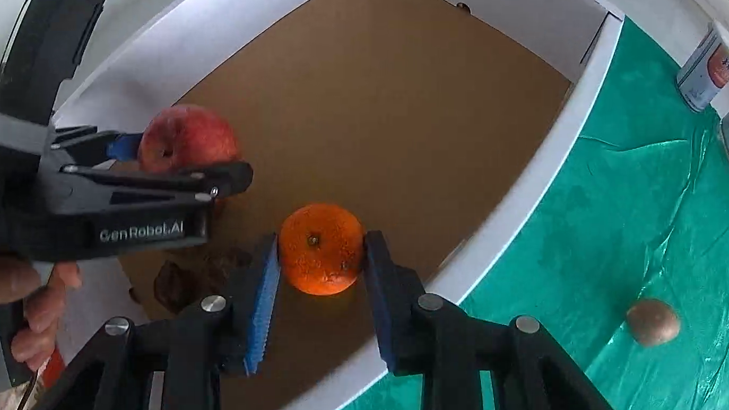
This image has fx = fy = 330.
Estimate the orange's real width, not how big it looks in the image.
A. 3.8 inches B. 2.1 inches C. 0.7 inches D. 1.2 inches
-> D.
